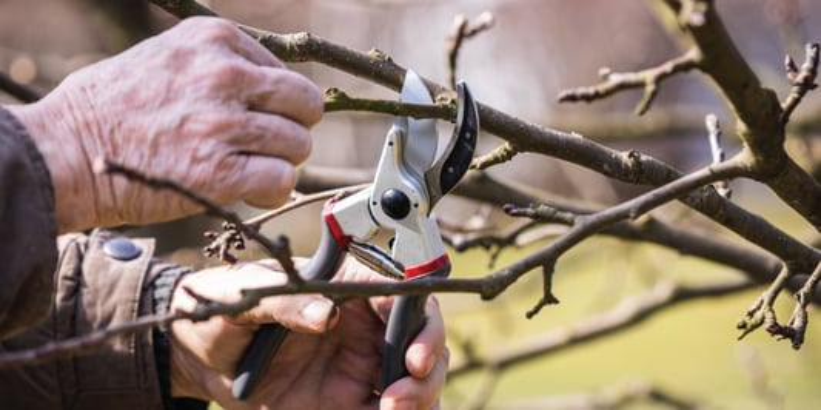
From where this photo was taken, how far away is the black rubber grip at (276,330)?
Around 40.8 inches.
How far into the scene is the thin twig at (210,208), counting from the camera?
29.9 inches or so.
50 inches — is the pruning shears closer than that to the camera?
Yep.
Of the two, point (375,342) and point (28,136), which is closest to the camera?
point (28,136)
